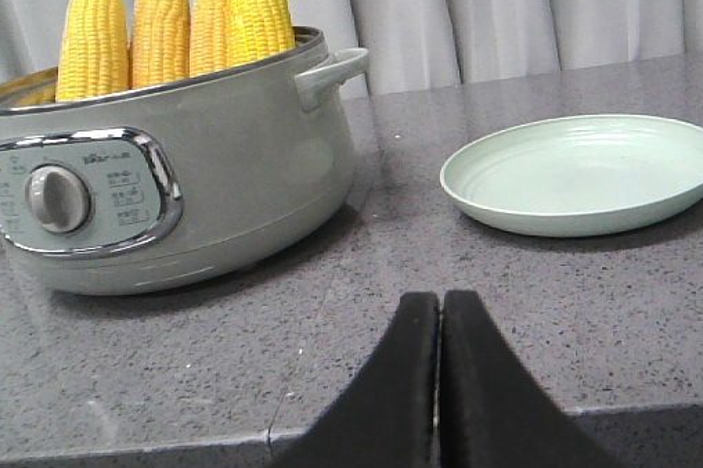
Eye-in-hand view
remaining end effector advance to the pot (millimetres): 265
lateral gap from the fingertips to the cream plate (millimetres): right by 120
the pot lateral side vs the fingertips: left
